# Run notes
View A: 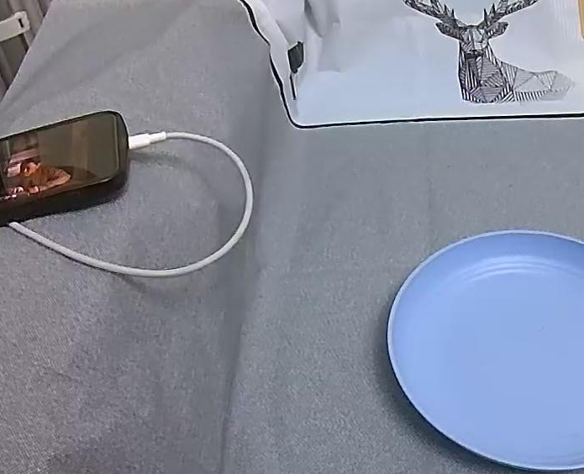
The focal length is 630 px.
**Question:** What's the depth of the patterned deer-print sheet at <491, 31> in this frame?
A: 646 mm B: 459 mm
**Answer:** A: 646 mm

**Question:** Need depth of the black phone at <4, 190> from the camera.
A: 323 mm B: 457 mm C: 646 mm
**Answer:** A: 323 mm

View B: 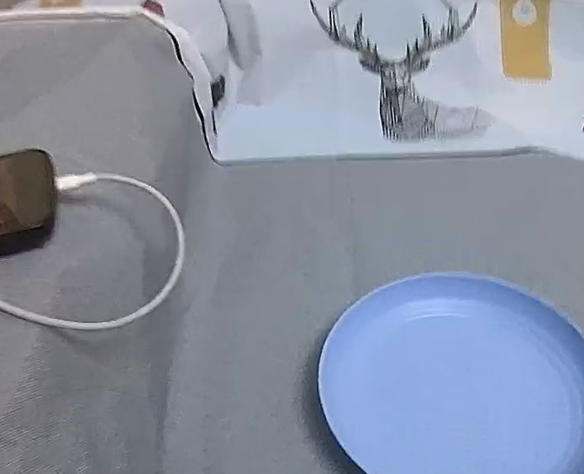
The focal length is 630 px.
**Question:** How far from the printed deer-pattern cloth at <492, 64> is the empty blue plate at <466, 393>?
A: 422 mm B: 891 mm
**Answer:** A: 422 mm

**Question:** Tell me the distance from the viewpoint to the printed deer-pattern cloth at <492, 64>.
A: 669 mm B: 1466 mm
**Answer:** A: 669 mm

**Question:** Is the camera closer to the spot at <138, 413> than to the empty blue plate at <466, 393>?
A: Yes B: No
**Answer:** A: Yes

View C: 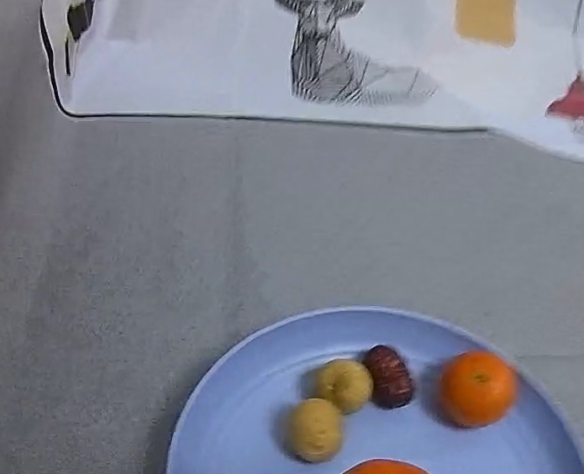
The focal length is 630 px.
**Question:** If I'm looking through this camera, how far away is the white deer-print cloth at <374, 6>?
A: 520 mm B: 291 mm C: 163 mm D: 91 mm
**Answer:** A: 520 mm

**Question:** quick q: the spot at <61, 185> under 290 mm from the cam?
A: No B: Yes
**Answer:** A: No

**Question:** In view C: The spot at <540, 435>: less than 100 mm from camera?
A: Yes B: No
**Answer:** B: No

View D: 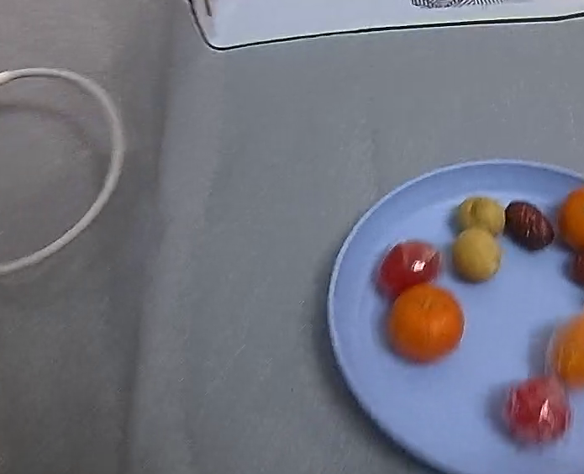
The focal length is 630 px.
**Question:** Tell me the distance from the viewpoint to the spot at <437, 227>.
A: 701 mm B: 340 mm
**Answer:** B: 340 mm

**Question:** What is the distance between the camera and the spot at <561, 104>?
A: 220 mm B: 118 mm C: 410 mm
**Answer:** C: 410 mm

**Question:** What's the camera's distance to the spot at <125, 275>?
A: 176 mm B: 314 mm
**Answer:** B: 314 mm

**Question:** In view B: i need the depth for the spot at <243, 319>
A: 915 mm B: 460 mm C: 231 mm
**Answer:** B: 460 mm

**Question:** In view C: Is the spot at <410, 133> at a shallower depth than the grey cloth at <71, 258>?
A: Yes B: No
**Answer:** B: No

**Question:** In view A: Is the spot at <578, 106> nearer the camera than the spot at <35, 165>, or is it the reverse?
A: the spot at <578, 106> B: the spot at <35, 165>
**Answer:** B: the spot at <35, 165>

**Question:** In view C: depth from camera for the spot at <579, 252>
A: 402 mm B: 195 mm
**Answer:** A: 402 mm

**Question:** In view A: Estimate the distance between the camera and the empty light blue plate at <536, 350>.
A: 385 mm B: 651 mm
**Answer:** A: 385 mm

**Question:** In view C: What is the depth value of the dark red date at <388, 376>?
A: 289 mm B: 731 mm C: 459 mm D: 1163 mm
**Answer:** A: 289 mm

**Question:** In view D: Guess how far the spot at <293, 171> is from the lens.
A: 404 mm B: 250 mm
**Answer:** A: 404 mm

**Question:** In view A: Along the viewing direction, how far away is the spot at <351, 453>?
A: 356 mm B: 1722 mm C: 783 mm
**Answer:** A: 356 mm

